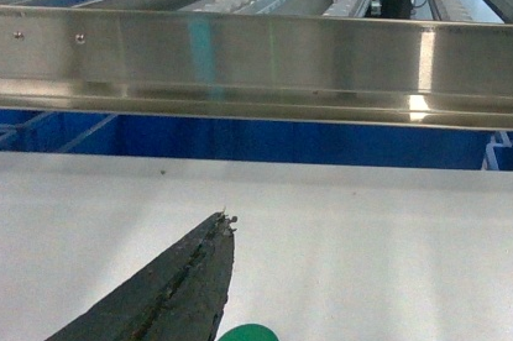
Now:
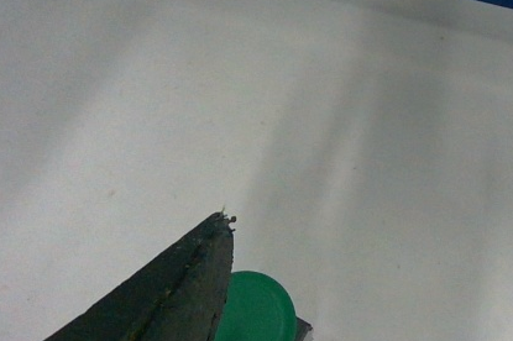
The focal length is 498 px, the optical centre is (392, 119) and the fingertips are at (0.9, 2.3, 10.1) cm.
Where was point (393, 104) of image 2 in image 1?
[325, 240]
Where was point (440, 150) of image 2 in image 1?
[362, 262]
